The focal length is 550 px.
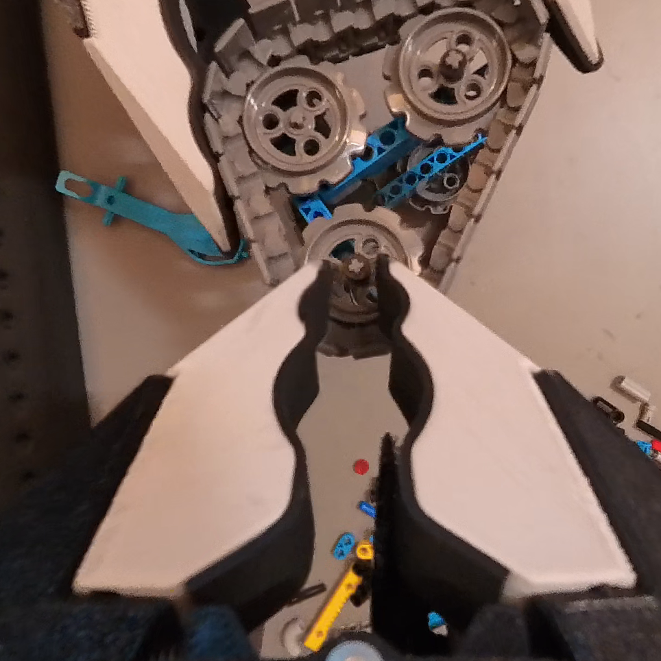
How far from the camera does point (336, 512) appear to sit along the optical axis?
0.308 metres

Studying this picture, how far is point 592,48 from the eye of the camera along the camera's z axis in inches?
5.67

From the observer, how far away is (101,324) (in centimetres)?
31.3

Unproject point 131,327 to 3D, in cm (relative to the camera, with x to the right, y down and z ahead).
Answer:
(-10.8, -0.3, 31.1)

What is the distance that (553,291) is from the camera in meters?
0.281

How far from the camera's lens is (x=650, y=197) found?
10.61 inches

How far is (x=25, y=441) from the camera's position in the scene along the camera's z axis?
0.999ft

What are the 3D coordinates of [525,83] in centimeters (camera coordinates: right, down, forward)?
(5.3, -6.7, 14.5)

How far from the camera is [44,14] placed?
0.299 m

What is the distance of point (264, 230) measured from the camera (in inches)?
6.22

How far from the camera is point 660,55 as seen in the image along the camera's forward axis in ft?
0.858
